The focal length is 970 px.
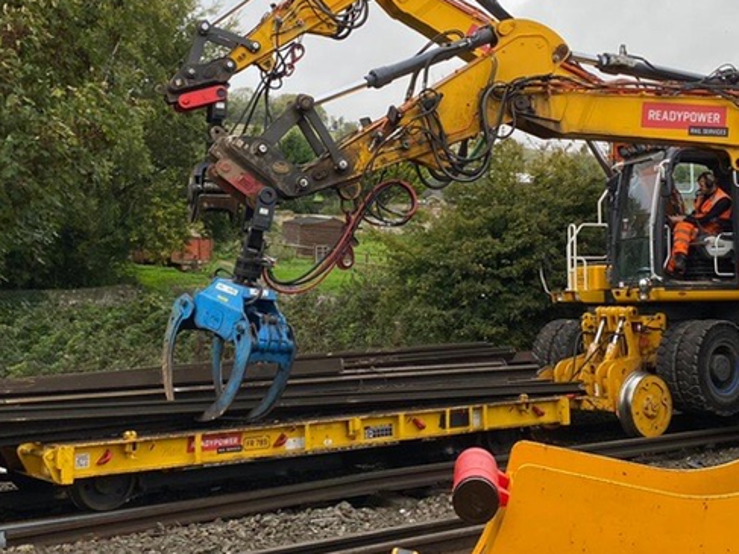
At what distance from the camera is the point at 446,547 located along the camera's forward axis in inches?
247

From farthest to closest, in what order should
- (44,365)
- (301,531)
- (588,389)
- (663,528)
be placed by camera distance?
(44,365) → (588,389) → (301,531) → (663,528)

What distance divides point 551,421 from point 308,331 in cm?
786

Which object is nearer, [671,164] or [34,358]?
[671,164]

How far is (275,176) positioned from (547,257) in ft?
30.7

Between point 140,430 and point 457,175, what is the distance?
312cm

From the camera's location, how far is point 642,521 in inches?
130

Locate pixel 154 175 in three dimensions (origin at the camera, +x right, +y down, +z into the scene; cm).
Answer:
(-473, -225, 2188)

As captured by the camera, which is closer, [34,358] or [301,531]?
[301,531]

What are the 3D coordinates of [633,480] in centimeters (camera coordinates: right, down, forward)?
(103, 79, 375)

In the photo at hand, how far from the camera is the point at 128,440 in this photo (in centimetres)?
723

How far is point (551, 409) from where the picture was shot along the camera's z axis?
369 inches

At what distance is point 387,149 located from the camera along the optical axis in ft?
24.6

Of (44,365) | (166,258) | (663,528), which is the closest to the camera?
(663,528)

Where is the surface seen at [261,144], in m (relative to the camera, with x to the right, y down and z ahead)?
(-0.74, -0.92, 6.83)

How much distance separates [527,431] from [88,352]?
6.61 m

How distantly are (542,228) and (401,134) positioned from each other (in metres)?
8.39

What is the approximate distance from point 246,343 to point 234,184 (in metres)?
1.13

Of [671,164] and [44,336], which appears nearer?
[671,164]

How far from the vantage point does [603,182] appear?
16.1 metres

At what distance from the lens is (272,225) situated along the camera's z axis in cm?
682

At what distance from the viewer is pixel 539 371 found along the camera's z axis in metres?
10.6

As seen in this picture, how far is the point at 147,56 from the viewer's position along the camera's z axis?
23981 millimetres
